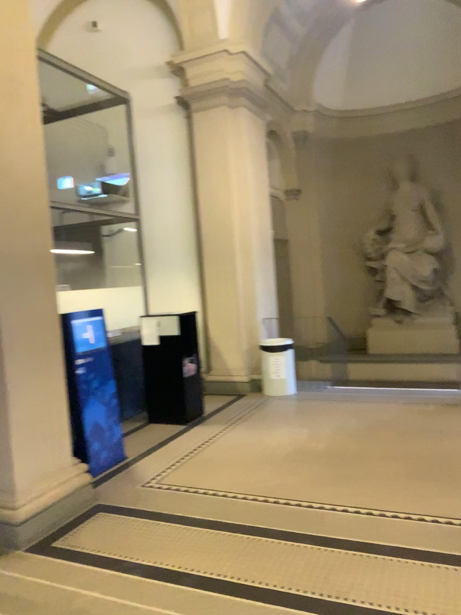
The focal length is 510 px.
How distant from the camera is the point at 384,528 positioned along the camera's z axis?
10.1ft

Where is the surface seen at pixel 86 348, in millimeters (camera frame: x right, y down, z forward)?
(-1209, 402, 4336)

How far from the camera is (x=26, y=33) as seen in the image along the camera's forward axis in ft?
11.5

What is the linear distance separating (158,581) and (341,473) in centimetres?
177

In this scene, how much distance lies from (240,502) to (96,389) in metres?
1.64

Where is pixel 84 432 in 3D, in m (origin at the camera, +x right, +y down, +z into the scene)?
(-1.25, 1.13, 4.40)

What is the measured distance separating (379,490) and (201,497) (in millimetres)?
1263

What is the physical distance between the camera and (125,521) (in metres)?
3.39

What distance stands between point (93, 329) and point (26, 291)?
3.19 feet

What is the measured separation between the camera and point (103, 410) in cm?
449

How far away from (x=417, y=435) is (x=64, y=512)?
3.12 metres

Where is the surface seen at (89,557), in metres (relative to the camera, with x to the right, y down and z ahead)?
(-0.82, 1.49, 2.97)

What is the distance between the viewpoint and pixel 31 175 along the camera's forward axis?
351 centimetres

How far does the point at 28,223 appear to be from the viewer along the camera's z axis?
354 cm

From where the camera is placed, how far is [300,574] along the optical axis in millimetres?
2662

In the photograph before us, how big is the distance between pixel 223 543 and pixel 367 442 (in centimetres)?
205

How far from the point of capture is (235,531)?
10.4 feet

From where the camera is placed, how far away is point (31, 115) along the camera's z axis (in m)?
3.48
